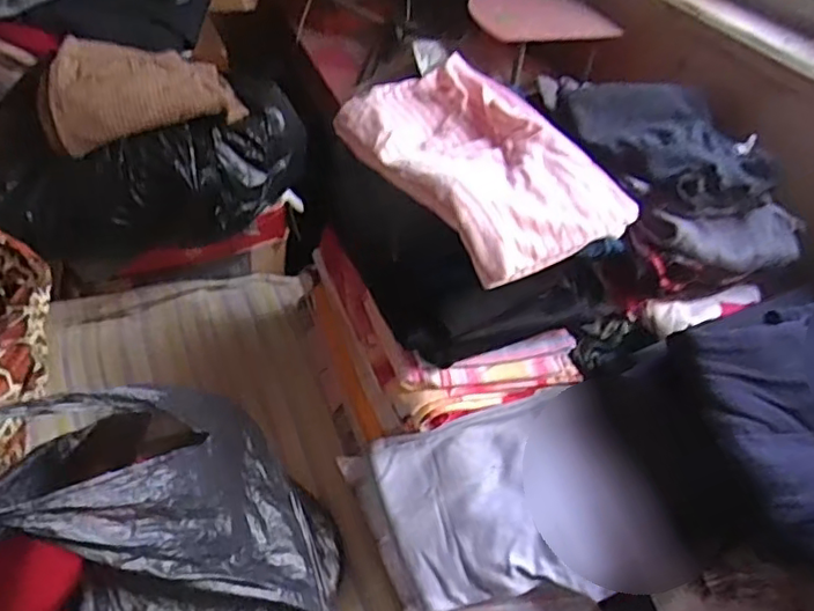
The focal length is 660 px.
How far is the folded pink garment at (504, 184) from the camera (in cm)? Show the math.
Edges: (335, 118), (637, 216)
Actual span ≈ 39.6 cm
Apparent span = √((637 − 335)² + (216 − 118)²) = 318 px
Distance = focal length × actual span / apparent span = 660 × 39.6 / 318 = 82.2 cm
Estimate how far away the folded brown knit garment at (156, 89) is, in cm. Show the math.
Edges: (41, 122), (228, 81)
Actual span ≈ 30.4 cm
Apparent span = √((228 − 41)² + (122 − 81)²) = 191 px
Distance = focal length × actual span / apparent span = 660 × 30.4 / 191 = 105.0 cm
